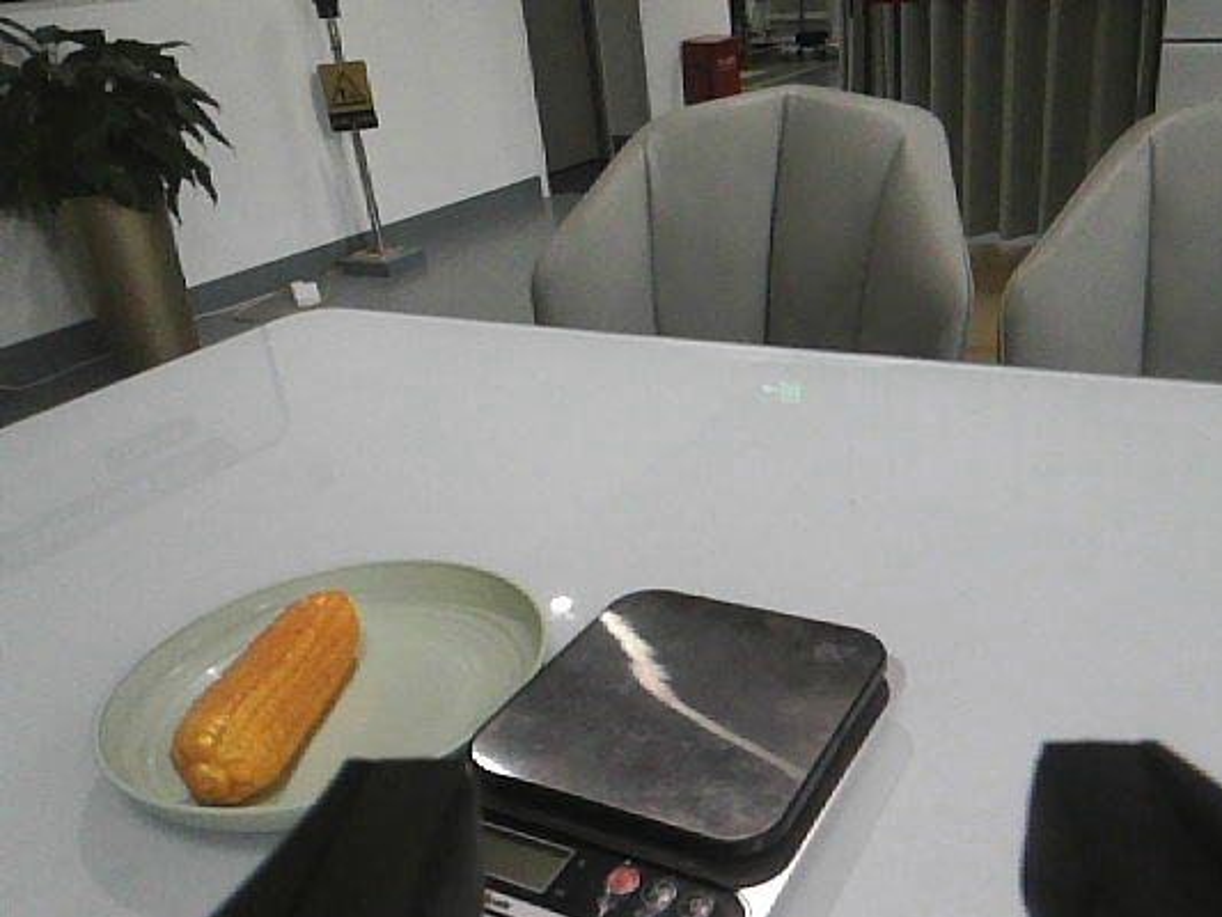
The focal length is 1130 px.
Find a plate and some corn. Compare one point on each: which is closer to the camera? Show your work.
Plate: at (450, 631), depth ≈ 57.3 cm
Corn: at (253, 720), depth ≈ 46.5 cm
Compare the depths: 46.5 < 57.3
Closer to the camera: corn
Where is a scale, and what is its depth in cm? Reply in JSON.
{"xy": [659, 778], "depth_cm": 41.8}
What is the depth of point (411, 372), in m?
0.975
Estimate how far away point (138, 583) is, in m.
0.667
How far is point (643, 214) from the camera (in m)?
1.273
